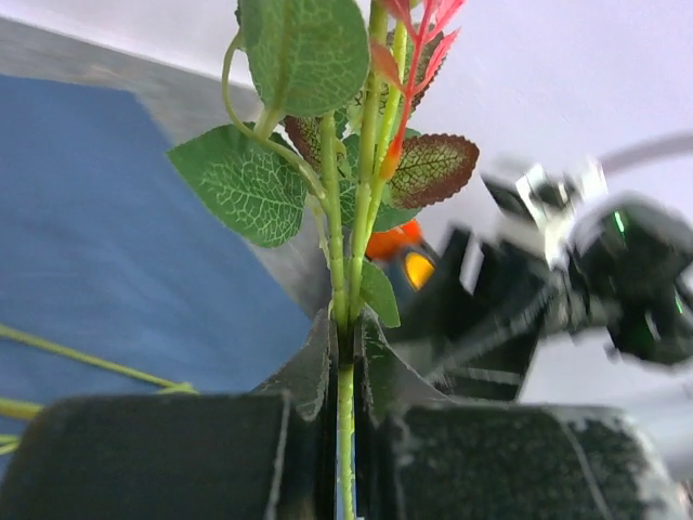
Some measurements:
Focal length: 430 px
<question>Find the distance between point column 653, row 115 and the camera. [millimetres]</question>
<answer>690</answer>
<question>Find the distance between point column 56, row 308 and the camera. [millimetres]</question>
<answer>335</answer>
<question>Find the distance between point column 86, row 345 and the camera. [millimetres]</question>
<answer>336</answer>
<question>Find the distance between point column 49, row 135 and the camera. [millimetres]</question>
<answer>420</answer>
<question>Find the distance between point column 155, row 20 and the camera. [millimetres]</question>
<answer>601</answer>
